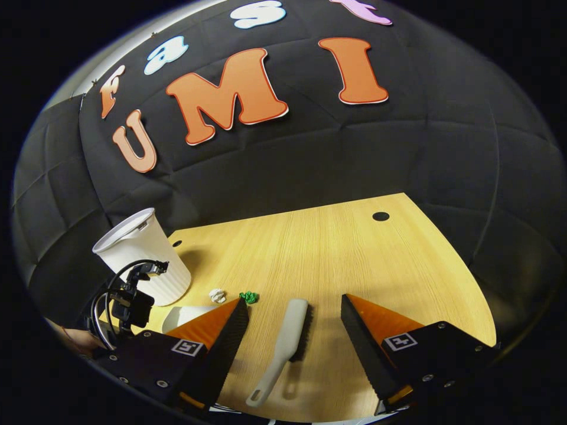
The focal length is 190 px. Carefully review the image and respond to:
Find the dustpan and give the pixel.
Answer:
(185, 315)

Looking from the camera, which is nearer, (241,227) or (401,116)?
(401,116)

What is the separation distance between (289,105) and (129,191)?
2.631 feet

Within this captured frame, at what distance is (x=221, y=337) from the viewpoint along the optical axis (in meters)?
0.085

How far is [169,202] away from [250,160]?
416 millimetres

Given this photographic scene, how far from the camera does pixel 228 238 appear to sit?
641 millimetres

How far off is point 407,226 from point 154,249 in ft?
2.145

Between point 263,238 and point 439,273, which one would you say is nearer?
point 439,273

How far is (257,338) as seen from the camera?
11.06 inches

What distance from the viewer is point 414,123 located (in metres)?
0.409

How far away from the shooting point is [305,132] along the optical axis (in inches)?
19.20

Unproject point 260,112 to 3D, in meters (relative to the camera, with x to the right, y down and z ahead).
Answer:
(-0.065, -0.318, 0.460)

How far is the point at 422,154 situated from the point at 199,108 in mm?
717

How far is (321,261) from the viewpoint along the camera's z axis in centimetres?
44.1

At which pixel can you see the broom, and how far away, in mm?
(292, 330), 242 mm

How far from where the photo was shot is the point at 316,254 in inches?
18.44

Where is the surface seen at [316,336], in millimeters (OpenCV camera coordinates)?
(58, 245, 261)

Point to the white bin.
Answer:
(142, 257)

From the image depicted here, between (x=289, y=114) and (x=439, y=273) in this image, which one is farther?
(x=289, y=114)

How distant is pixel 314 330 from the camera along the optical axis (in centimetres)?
27.3
